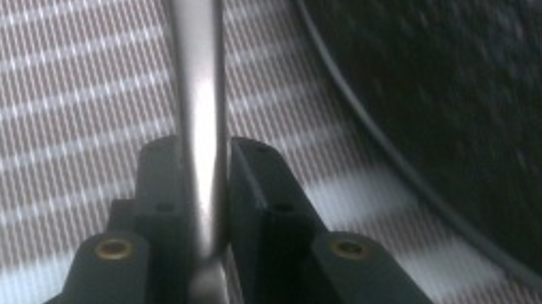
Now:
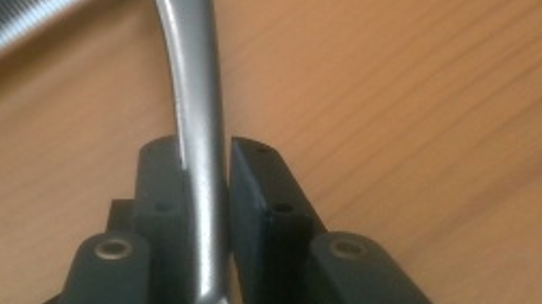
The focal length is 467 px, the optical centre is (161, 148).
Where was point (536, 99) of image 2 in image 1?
out of view
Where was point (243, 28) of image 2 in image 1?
out of view
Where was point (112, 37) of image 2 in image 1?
out of view
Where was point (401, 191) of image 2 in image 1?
out of view
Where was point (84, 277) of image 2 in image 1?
on the gripper
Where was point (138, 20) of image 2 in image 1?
out of view
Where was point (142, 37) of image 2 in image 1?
out of view
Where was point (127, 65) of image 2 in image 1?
out of view
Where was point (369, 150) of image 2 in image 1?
out of view
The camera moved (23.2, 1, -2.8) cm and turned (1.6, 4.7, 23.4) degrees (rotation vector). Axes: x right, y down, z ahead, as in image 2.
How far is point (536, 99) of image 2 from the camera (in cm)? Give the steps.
Same point in image 1: out of view, so can't triangulate
Depth ≈ 15.1 cm
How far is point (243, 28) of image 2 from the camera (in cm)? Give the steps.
Same point in image 1: out of view, so can't triangulate
Depth ≈ 15.5 cm
